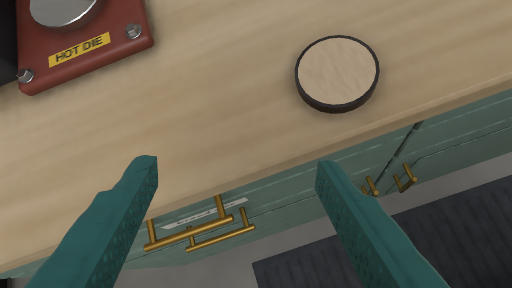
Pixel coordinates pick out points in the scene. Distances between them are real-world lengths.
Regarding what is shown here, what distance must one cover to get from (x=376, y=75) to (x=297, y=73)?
65 millimetres

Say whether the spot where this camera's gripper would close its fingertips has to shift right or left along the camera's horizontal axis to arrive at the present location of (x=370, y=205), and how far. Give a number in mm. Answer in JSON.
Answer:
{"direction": "right", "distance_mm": 53}

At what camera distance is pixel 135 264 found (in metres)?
0.709

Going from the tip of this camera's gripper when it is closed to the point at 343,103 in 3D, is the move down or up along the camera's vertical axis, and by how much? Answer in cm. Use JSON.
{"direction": "up", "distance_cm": 4.8}

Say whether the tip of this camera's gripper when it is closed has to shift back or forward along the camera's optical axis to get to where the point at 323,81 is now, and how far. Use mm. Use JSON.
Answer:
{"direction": "forward", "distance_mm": 105}

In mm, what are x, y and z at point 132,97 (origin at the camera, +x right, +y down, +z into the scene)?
(-123, -46, 322)

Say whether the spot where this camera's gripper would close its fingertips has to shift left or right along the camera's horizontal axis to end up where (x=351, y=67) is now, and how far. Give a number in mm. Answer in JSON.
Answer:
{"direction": "right", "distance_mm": 89}

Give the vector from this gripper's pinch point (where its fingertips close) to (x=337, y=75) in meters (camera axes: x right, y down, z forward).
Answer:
(0.077, -0.072, 0.105)

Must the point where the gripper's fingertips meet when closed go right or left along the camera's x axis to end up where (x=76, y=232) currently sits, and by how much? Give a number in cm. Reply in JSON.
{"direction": "left", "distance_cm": 4.6}

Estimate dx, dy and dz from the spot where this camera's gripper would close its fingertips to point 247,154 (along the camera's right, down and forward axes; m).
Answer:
(0.002, -0.006, 0.111)

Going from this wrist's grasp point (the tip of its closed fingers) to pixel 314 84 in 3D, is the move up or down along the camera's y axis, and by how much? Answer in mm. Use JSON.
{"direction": "up", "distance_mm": 65}

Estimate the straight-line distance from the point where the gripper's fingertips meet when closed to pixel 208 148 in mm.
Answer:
125

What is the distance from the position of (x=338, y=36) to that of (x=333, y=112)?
6.9 cm

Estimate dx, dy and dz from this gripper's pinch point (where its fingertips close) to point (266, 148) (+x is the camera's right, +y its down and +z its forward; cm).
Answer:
(1.8, -1.1, 10.9)

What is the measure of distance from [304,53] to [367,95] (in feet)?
0.218

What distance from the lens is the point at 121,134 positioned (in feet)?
1.019

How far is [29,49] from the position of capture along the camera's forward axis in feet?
1.139

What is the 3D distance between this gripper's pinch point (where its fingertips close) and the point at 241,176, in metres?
0.111

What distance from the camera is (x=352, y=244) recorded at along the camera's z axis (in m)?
0.119

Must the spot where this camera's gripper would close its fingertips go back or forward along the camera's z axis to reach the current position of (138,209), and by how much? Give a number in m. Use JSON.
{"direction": "back", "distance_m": 0.041}
